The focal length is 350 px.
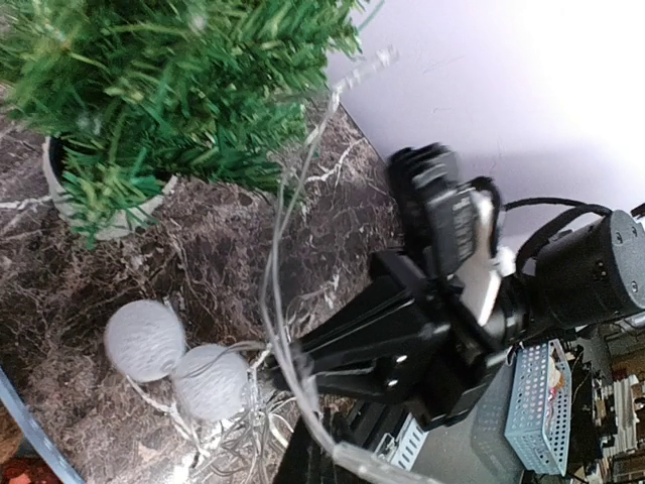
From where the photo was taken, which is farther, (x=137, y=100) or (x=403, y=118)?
(x=403, y=118)

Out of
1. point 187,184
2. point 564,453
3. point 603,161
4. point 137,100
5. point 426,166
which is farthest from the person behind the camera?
point 564,453

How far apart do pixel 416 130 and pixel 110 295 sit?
1.779 feet

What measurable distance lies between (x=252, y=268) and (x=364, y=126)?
0.421 m

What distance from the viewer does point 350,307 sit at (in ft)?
0.579

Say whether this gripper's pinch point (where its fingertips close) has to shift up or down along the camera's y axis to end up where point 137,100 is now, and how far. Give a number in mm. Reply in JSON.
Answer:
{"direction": "up", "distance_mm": 93}

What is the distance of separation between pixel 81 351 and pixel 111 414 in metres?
0.051

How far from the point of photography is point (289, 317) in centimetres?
33.4

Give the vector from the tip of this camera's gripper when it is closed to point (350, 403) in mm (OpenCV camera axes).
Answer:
(36, 115, 244)

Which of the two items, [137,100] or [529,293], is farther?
[529,293]

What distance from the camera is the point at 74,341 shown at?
0.203 meters

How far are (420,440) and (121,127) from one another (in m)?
0.448

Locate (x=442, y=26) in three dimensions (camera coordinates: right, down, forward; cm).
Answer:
(21.1, -35.3, 46.1)

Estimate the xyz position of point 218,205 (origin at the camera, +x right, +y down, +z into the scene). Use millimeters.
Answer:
(-93, -37, 329)

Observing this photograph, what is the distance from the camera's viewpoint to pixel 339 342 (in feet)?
0.532

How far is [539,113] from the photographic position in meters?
0.444

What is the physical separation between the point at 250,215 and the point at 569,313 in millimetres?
293

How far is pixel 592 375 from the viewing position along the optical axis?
2518mm

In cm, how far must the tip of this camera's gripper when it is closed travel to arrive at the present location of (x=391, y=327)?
7.7

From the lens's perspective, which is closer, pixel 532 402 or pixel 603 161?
pixel 603 161

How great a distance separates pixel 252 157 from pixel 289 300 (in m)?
0.196

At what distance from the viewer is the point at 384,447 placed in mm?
336

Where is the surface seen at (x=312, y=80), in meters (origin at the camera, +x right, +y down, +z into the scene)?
(0.000, -0.075, 0.148)

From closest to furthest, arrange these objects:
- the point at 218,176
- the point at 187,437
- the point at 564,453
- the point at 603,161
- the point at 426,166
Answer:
the point at 426,166 < the point at 218,176 < the point at 187,437 < the point at 603,161 < the point at 564,453

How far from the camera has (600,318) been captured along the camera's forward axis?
141mm

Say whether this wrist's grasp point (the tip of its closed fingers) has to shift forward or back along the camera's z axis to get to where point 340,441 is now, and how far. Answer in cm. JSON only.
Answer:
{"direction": "back", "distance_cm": 1.9}

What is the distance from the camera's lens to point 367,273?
0.430m
